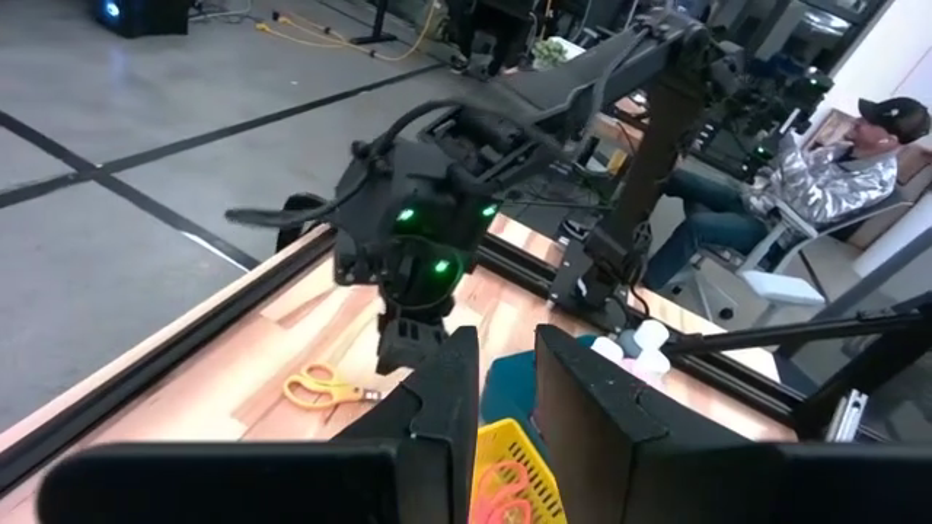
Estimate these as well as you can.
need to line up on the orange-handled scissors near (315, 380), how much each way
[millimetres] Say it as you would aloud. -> One hundred seventy millimetres left / two hundred twenty-one millimetres down
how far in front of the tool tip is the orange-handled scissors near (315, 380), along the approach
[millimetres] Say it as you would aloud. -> Three hundred nineteen millimetres
